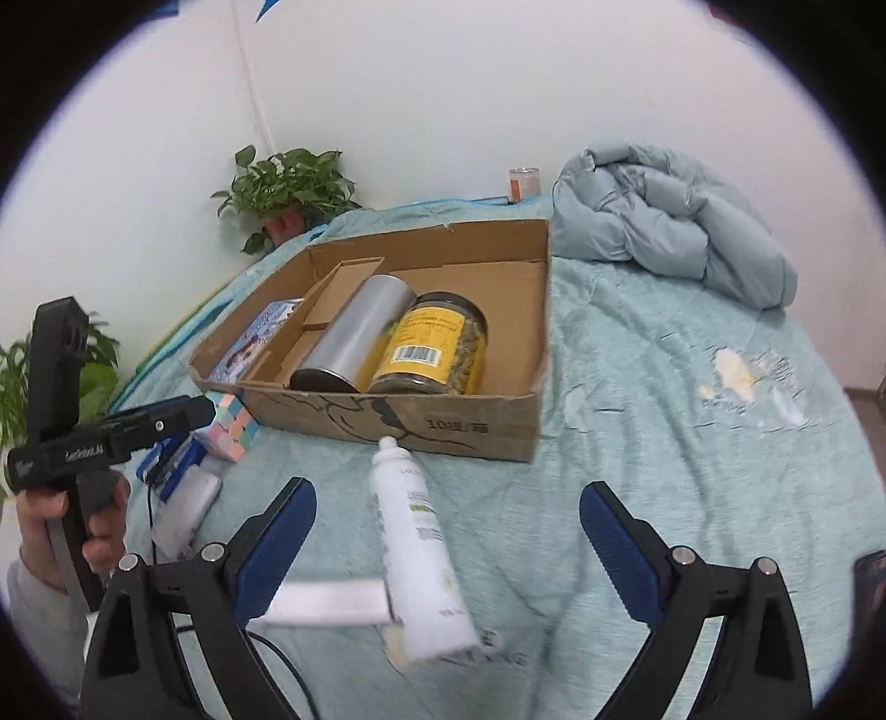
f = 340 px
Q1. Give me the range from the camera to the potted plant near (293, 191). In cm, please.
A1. 72.9

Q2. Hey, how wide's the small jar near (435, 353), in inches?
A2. 3.1

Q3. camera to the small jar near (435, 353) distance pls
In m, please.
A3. 0.236

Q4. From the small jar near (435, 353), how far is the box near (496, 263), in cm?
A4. 28.1

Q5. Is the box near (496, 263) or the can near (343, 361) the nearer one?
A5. can

